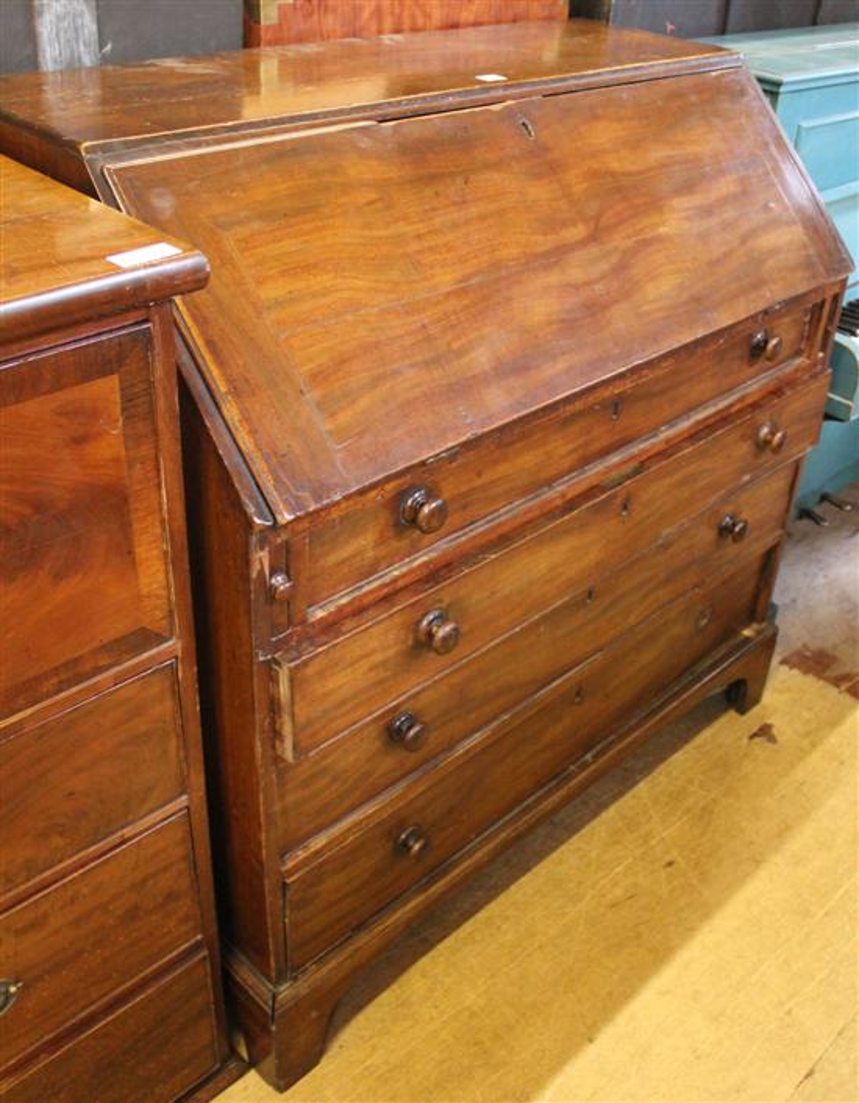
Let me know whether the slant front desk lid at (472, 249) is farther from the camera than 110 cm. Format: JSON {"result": true}
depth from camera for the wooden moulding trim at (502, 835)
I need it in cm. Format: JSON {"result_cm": 288.5}
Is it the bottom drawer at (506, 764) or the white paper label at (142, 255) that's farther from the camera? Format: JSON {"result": "bottom drawer"}
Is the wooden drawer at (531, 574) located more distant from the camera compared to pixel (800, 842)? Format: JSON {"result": false}
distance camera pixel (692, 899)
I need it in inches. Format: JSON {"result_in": 119.7}
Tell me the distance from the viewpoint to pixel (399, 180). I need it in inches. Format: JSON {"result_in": 95.3}
